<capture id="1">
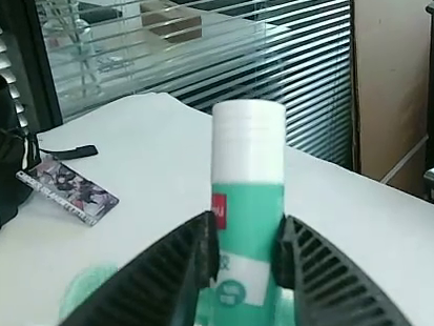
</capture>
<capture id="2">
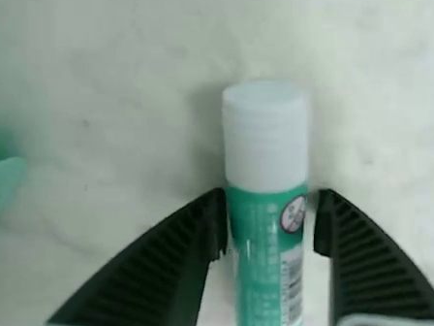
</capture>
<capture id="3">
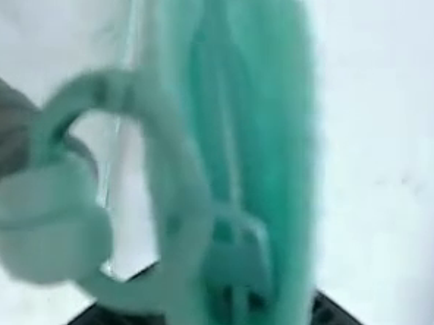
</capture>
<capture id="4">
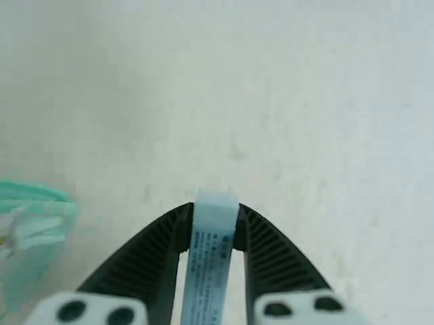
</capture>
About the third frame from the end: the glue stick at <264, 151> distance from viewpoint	11.5 centimetres
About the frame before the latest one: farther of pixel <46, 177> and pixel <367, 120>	pixel <367, 120>
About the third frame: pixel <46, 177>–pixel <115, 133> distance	19.2 centimetres
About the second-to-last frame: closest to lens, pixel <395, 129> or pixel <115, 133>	pixel <115, 133>
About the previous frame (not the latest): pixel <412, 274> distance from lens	47.1 centimetres
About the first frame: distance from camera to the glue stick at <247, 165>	13.8 centimetres
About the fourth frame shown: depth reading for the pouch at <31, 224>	25.6 centimetres
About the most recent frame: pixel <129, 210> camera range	25.9 centimetres
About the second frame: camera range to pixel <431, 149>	12.6 centimetres
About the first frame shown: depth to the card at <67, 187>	53.3 centimetres
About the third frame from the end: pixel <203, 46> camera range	12.2 centimetres
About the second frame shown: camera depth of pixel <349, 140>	12.9 centimetres
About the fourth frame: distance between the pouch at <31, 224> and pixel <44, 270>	4.1 centimetres
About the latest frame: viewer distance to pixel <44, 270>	26.3 centimetres
